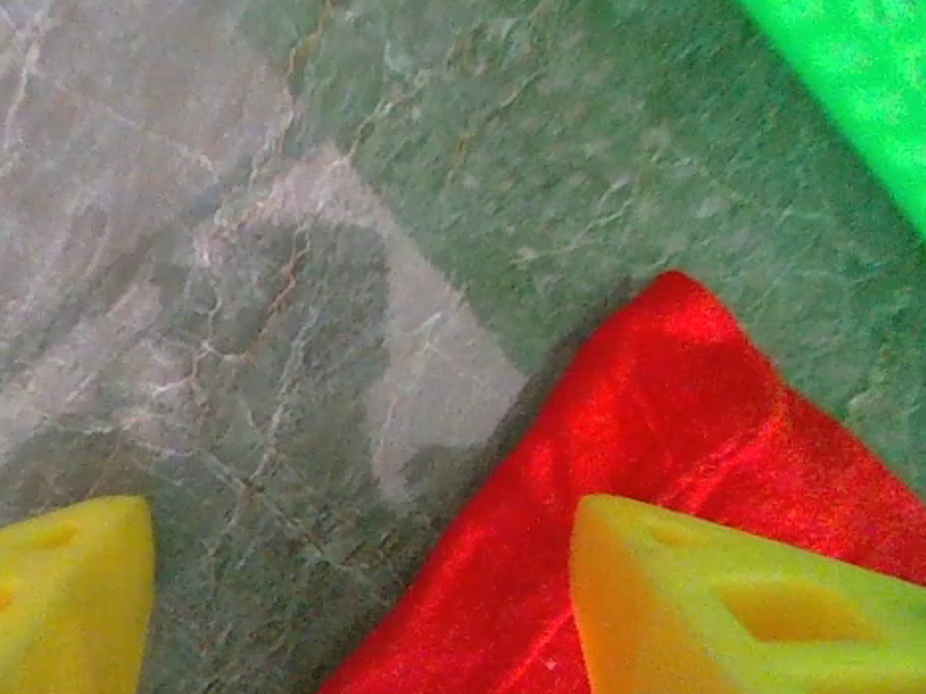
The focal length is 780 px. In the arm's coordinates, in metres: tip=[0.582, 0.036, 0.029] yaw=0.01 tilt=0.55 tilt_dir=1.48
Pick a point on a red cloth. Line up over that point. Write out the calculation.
Red cloth: at (671, 415)
Where the gripper would land: (360, 523)
Gap right in the picture ~ 0.039 m
Gap up in the picture ~ 0.015 m
Picture right, in the arm's axes = (cos(yaw), sin(yaw)) = (cos(0.01), sin(0.01)) = (1.000, 0.010)
Picture up, in the arm's axes = (-sin(yaw), cos(yaw)) = (-0.010, 1.000)
Move = gap right * picture right + gap up * picture up = 0.039 * (1.000, 0.010) + 0.015 * (-0.010, 1.000) = (0.039, 0.015) m
New position = tip + move = (0.582, 0.036) + (0.039, 0.015) = (0.621, 0.051) m
Distance to move = sqrt(0.039**2 + 0.015**2) = 0.042 m
Lined up to begin with (within 0.02 m)? 0.042 >= 0.02, so no
